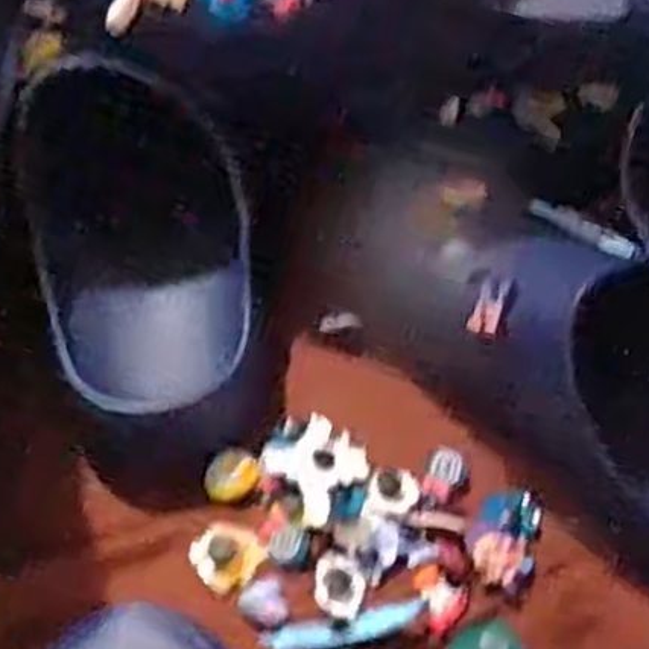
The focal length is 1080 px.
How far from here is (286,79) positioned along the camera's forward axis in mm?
510

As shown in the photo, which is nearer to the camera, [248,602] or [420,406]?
[248,602]

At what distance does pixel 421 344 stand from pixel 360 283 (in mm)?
41

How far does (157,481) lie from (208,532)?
44mm

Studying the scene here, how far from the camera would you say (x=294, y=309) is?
0.518 metres

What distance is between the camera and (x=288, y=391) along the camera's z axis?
0.507m

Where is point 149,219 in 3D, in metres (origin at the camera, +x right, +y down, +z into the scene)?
(-0.080, -0.048, 0.508)

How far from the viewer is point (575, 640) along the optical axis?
0.427m

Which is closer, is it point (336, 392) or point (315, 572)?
point (315, 572)

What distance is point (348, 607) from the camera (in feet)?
1.427

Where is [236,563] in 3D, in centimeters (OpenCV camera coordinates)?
(-3.7, 9.9, 44.8)

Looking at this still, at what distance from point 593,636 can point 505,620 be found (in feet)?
0.120

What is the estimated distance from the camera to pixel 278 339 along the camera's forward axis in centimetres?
51.5

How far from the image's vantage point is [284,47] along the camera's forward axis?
50.8 cm

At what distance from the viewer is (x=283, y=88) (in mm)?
510

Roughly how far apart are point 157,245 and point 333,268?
8.3cm

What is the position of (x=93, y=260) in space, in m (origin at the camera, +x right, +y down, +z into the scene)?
(-0.104, -0.029, 0.496)

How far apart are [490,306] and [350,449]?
90 mm

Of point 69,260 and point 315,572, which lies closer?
point 315,572

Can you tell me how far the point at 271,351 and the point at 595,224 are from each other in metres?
0.161

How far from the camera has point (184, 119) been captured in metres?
0.512
